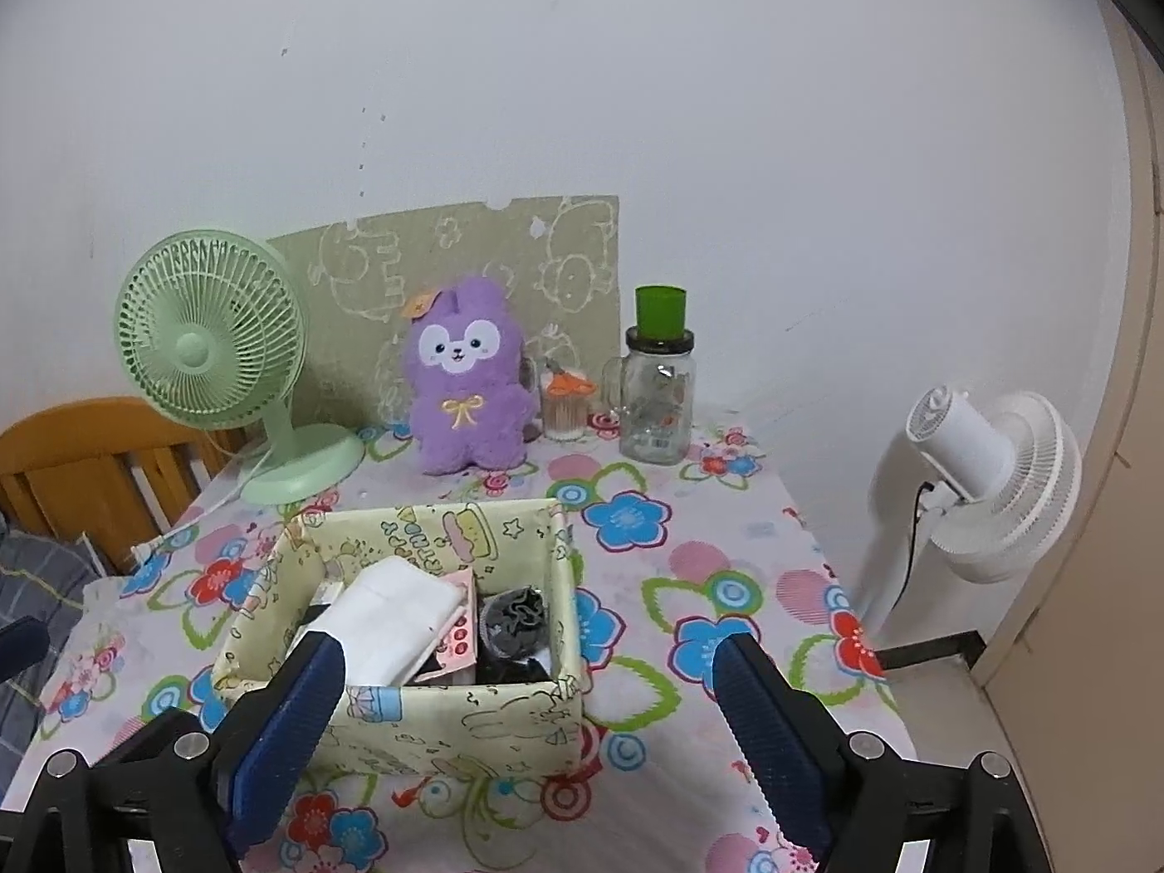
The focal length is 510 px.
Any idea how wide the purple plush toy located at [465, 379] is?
12 centimetres.

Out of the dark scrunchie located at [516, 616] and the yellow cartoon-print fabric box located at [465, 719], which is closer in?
The yellow cartoon-print fabric box.

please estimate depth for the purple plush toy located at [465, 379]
53 centimetres.

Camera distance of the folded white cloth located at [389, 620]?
28 centimetres.

